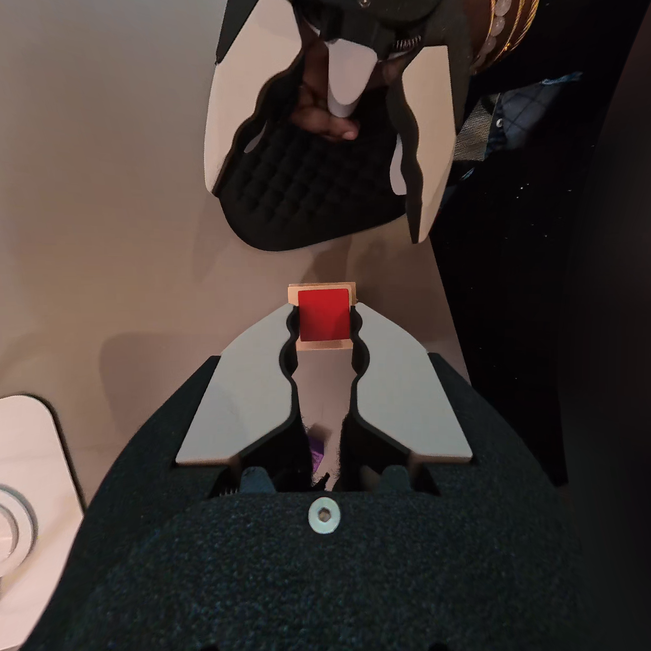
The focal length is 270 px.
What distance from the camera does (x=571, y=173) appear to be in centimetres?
24.5

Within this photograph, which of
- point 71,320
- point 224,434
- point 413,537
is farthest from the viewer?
point 71,320

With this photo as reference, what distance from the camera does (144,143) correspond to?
0.801ft

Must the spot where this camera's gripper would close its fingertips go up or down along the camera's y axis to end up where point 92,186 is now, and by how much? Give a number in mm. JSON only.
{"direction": "up", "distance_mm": 116}

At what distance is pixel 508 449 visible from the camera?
2.52 inches

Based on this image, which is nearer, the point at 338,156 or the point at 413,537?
the point at 413,537

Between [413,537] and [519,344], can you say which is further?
[519,344]

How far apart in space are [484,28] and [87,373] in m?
0.433

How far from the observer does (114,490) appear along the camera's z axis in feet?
0.190

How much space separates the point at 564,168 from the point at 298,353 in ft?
0.978

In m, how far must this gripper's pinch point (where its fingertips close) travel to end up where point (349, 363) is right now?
0.124

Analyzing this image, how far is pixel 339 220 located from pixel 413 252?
7.6 centimetres

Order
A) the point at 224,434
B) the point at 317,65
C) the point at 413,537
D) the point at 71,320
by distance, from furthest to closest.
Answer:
the point at 71,320, the point at 317,65, the point at 224,434, the point at 413,537

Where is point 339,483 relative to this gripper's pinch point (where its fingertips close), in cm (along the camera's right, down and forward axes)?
(1.3, 15.6, 11.0)

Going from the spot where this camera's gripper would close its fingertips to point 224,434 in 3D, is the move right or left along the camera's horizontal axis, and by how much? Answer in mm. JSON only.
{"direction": "left", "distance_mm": 25}

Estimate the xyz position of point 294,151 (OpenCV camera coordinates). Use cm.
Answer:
(-2.6, -14.6, 22.8)

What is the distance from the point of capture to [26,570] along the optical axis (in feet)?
0.832

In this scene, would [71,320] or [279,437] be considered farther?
[71,320]

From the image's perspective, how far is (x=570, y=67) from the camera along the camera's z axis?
27.9 cm

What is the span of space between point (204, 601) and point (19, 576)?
39.2 cm

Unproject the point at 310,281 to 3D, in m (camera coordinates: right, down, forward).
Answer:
(-0.014, -0.041, 0.253)

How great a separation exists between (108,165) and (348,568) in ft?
1.099

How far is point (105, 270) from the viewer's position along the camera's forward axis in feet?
0.815

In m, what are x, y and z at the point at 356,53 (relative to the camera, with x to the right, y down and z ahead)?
(0.017, -0.146, 0.147)

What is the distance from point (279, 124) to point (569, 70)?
312mm

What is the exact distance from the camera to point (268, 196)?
23.0 cm

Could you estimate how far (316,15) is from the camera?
0.446ft
